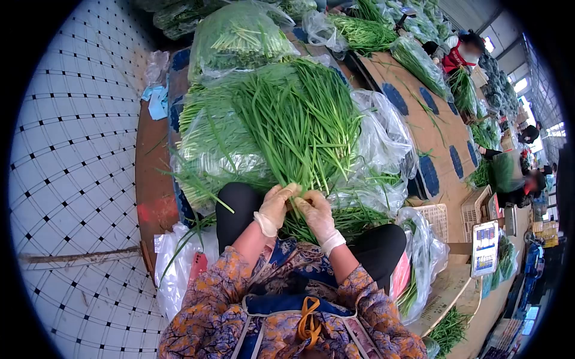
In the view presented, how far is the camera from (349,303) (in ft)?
1.08

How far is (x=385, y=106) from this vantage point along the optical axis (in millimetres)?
691

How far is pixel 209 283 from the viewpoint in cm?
30.1

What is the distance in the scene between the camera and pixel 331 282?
430 mm

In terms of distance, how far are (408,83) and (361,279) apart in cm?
124.1

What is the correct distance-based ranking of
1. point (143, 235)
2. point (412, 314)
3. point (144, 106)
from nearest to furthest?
point (412, 314), point (143, 235), point (144, 106)

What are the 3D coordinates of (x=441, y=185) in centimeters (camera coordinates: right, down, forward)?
(84.8, -2.8, 77.9)

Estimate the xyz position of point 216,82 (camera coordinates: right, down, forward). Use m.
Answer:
(-0.264, -0.388, 0.538)

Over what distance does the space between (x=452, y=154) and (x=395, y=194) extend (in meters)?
0.78

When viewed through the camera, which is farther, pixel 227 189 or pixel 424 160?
pixel 424 160

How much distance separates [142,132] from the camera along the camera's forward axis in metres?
0.78

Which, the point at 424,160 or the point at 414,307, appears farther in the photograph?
the point at 424,160

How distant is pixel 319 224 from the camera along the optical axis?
37.1 centimetres

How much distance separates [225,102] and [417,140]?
0.97 meters

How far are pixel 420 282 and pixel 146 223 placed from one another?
1.25 metres

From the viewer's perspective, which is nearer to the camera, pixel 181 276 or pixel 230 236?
pixel 230 236

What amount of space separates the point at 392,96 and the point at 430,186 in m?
0.58

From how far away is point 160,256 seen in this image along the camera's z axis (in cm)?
51.2

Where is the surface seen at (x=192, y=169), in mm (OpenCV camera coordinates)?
(-275, -58, 465)

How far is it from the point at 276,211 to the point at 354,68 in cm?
113.5

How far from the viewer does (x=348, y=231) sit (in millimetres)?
768

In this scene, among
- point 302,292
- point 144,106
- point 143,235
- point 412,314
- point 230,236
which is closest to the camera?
point 302,292

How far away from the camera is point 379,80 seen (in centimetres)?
83.7
